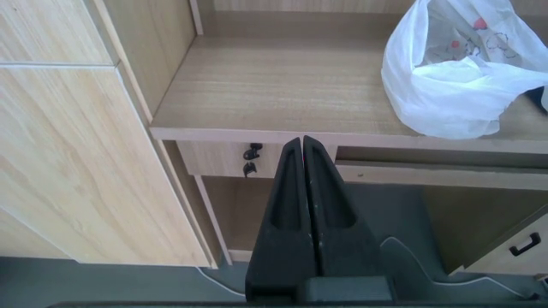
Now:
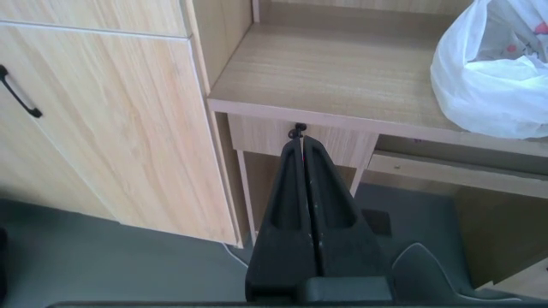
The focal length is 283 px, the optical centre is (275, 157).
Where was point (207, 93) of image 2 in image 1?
[149, 121]
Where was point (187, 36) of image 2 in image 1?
[114, 63]
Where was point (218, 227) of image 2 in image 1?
[187, 251]
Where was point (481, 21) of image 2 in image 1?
[423, 23]
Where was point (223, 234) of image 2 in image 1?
[194, 258]
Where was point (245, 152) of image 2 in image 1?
[203, 177]
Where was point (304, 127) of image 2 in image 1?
[260, 146]
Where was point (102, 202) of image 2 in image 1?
[53, 243]
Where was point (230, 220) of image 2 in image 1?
[198, 244]
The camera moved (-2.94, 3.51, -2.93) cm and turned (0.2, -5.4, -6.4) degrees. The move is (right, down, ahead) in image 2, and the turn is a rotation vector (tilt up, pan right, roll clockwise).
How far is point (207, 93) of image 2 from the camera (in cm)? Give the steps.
Same point in image 1: (149, 121)
Lens distortion: small
Corrected for the turn = (149, 121) rotated by (-0.2, 5.4, 6.4) degrees = (184, 111)
Disparity in x = 184 - 207 = -23 px
Pixels from centre = 184 - 275 = -91 px
Depth = (focal length × move right - pixels from centre × move ahead) / disparity = (283 × (-2.94) - (-91) × (-2.93)) / (-23) = (-832.02 - 266.63) / (-23) = -1098.65 / (-23) = 47.8 cm
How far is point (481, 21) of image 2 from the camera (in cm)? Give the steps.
Same point in image 1: (423, 23)
Lens distortion: small
Corrected for the turn = (423, 23) rotated by (-0.2, 5.4, 6.4) degrees = (474, 36)
Disparity in y = 36 - 21 = 15 px
Pixels from centre = 36 - 157 = -121 px
Depth = (focal length × move down - pixels from centre × move ahead) / disparity = (283 × 3.51 - (-121) × (-2.93)) / 15 = (993.33 - 354.53) / 15 = 638.8 / 15 = 42.6 cm
